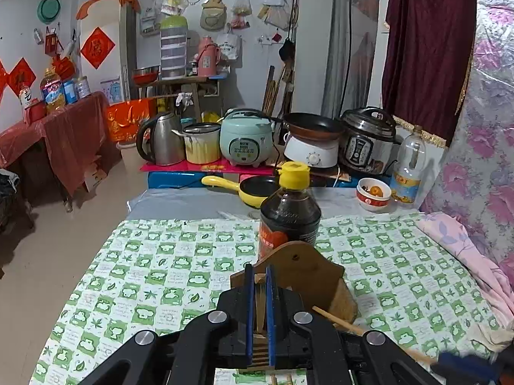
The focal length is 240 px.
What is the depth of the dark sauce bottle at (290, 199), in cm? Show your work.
True size ≈ 8.8 cm
Endpoints: (289, 241), (291, 161)
Size in the image = sqrt((291 - 289)^2 + (241 - 161)^2) = 80 px
Depth = focal length * true size / size in the image = 240 * 8.8 / 80 = 26.4 cm
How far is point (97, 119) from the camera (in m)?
1.44
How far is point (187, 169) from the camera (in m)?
0.90
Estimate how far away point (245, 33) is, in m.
1.72
